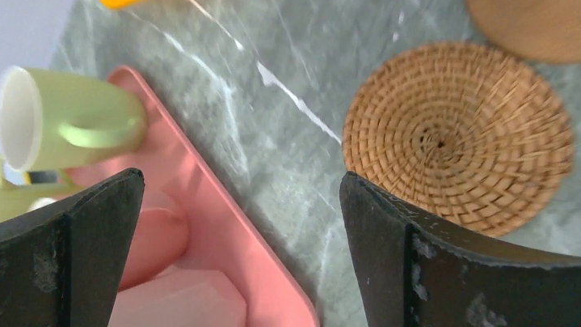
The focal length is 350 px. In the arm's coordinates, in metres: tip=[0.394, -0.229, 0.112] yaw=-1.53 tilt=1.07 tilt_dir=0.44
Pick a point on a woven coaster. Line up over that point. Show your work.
Woven coaster: at (457, 136)
Going straight down, the gripper lands at: (330, 169)
Gap right in the picture ≈ 0.074 m
Gap up in the picture ≈ 0.020 m
Picture right, in the arm's axes = (cos(yaw), sin(yaw)) = (cos(-1.53), sin(-1.53)) = (0.041, -0.999)
Picture up, in the arm's axes = (-sin(yaw), cos(yaw)) = (0.999, 0.041)
Move = gap right × picture right + gap up × picture up = 0.074 × (0.041, -0.999) + 0.020 × (0.999, 0.041) = (0.023, -0.073) m
New position = tip + move = (0.394, -0.229) + (0.023, -0.073) = (0.417, -0.302) m
Length of the move = √(0.023² + (-0.073)²) = 0.077 m
Already lined up (within 0.02 m)? 0.077 ≥ 0.02, so no
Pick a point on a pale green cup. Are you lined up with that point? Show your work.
Pale green cup: at (69, 120)
Going straight down, the gripper lands at: (330, 169)
Gap right in the picture ≈ -0.168 m
Gap up in the picture ≈ 0.034 m
Picture right, in the arm's axes = (cos(yaw), sin(yaw)) = (cos(-1.53), sin(-1.53)) = (0.041, -0.999)
Picture up, in the arm's axes = (-sin(yaw), cos(yaw)) = (0.999, 0.041)
Move = gap right × picture right + gap up × picture up = -0.168 × (0.041, -0.999) + 0.034 × (0.999, 0.041) = (0.027, 0.169) m
New position = tip + move = (0.394, -0.229) + (0.027, 0.169) = (0.421, -0.060) m
Length of the move = √(0.027² + 0.169²) = 0.171 m
Lined up (within 0.02 m)? 0.171 ≥ 0.02, so no
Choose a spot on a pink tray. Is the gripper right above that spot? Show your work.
Pink tray: at (229, 249)
Going straight down, the gripper lands at: (330, 169)
Gap right in the picture ≈ -0.085 m
Gap up in the picture ≈ -0.066 m
Picture right, in the arm's axes = (cos(yaw), sin(yaw)) = (cos(-1.53), sin(-1.53)) = (0.041, -0.999)
Picture up, in the arm's axes = (-sin(yaw), cos(yaw)) = (0.999, 0.041)
Move = gap right × picture right + gap up × picture up = -0.085 × (0.041, -0.999) + (-0.066) × (0.999, 0.041) = (-0.069, 0.082) m
New position = tip + move = (0.394, -0.229) + (-0.069, 0.082) = (0.325, -0.147) m
Length of the move = √((-0.069)² + 0.082²) = 0.107 m
Lined up (within 0.02 m)? 0.107 ≥ 0.02, so no
